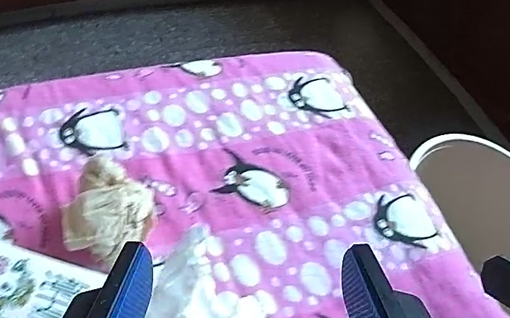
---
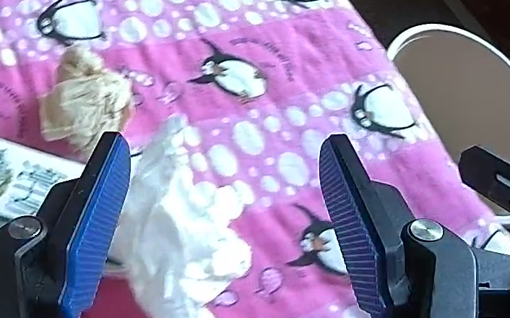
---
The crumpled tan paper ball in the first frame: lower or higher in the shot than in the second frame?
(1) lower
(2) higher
1
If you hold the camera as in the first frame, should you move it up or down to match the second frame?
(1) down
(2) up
1
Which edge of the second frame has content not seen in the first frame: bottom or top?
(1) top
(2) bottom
2
